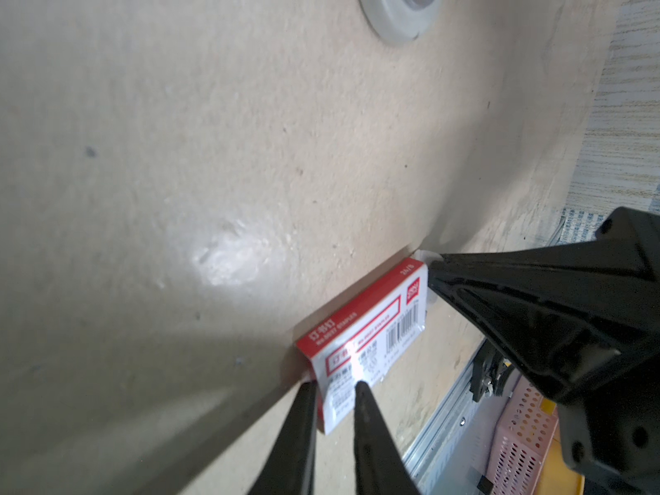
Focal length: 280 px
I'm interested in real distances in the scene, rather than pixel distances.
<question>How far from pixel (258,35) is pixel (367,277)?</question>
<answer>About 8.5 cm</answer>
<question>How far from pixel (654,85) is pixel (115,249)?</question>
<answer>About 65.9 cm</answer>
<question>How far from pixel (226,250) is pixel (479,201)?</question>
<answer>About 17.1 cm</answer>
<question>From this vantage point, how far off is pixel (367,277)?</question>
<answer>About 11.7 cm</answer>
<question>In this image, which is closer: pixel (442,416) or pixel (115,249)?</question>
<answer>Pixel (115,249)</answer>
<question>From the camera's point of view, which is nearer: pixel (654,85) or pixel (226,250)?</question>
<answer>Pixel (226,250)</answer>
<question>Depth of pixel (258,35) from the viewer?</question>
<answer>About 6.1 cm</answer>
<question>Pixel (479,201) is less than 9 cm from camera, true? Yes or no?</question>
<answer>No</answer>
